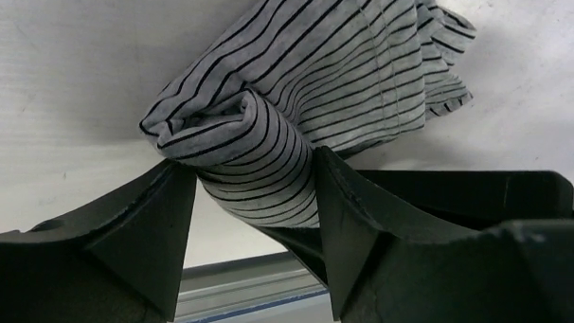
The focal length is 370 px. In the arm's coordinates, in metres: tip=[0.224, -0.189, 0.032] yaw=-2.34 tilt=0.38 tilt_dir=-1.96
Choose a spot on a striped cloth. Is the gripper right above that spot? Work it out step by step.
Striped cloth: at (339, 62)
Where the gripper would land: (241, 117)
Error right in the image ≈ 0.036 m
Error up in the image ≈ 0.031 m
Image right, in the arm's axes = (cos(yaw), sin(yaw)) = (cos(-2.34), sin(-2.34)) = (-0.696, -0.718)
Image up, in the arm's axes = (-sin(yaw), cos(yaw)) = (0.718, -0.696)
Move = error right × image right + error up × image up = 0.036 × (-0.696, -0.718) + 0.031 × (0.718, -0.696) = (-0.003, -0.047) m
Goal = tip + move = (0.224, -0.189) + (-0.003, -0.047) = (0.221, -0.236) m
Length of the move = √((-0.003)² + (-0.047)²) = 0.047 m
Lined up (within 0.02 m)? 0.047 ≥ 0.02, so no
